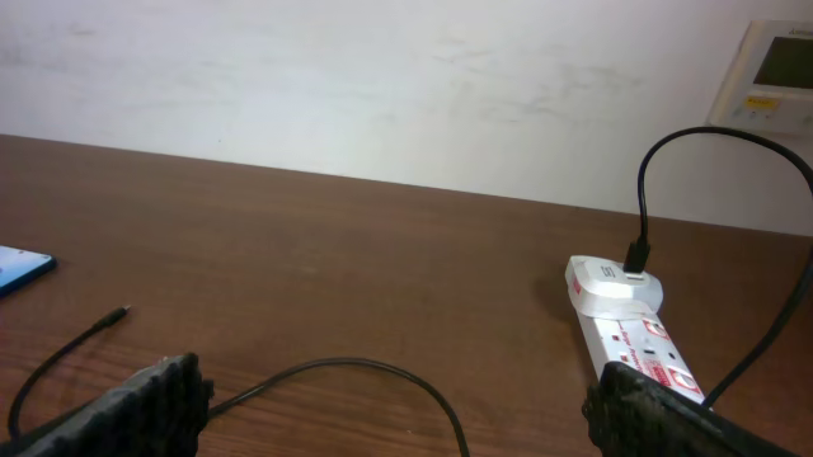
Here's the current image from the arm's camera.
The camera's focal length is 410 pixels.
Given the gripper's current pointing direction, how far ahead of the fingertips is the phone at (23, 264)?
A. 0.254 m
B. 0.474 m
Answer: A.
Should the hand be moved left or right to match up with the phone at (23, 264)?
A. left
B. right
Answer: A.
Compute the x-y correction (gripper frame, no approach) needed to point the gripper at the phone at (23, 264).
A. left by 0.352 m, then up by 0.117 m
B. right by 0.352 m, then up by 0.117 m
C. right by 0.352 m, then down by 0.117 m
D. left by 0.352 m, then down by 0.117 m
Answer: D.
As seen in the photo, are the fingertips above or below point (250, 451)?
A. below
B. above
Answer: B.
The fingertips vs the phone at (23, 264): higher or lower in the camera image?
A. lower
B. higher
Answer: A.
